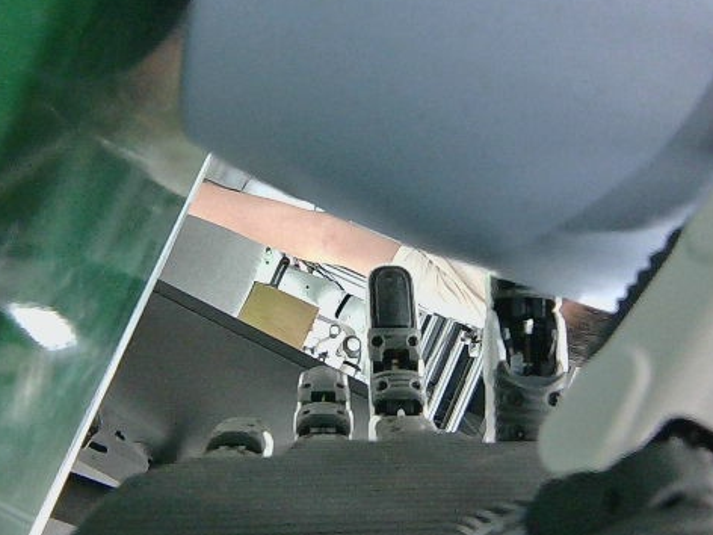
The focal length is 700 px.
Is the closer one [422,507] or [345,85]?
[422,507]

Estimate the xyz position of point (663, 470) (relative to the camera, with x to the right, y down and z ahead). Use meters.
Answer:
(0.032, 0.021, 0.073)

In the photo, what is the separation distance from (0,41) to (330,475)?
0.231 ft

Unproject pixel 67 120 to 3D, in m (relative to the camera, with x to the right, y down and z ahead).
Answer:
(-0.046, -0.024, 0.111)

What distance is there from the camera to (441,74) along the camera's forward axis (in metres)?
0.113

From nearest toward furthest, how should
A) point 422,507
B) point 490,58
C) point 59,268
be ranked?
1. point 422,507
2. point 490,58
3. point 59,268

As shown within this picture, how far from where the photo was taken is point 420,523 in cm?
8.5

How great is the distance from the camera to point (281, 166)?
5.39 inches

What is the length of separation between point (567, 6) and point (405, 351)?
0.148m

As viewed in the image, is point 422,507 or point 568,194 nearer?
point 422,507

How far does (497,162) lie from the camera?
0.119 m

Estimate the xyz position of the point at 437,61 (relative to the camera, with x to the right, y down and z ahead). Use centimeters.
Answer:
(1.3, -3.3, 11.2)

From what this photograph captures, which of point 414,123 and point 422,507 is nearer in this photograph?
point 422,507

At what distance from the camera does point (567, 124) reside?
0.373 feet

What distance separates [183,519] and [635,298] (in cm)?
6.3

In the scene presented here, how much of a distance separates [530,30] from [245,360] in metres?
0.375

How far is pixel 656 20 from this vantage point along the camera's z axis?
0.356ft

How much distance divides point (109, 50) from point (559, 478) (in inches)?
3.69

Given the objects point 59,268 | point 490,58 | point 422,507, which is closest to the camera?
point 422,507

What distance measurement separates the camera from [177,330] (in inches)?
18.12

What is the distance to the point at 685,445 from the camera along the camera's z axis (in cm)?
7.6

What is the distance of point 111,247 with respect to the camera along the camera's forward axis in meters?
0.158

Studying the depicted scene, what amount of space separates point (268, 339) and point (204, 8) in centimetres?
34.1
